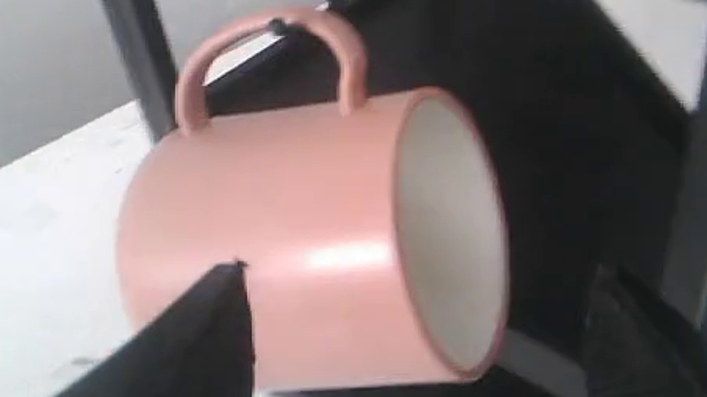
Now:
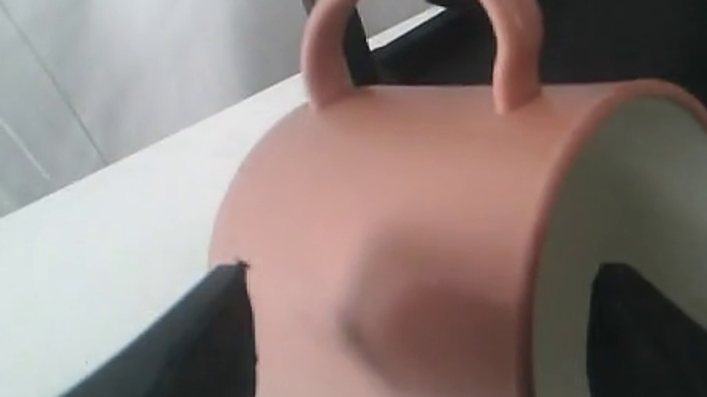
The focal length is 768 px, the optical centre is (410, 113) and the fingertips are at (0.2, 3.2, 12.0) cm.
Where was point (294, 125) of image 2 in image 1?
[174, 150]
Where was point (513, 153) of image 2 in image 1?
[366, 139]
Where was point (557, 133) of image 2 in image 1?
[390, 124]
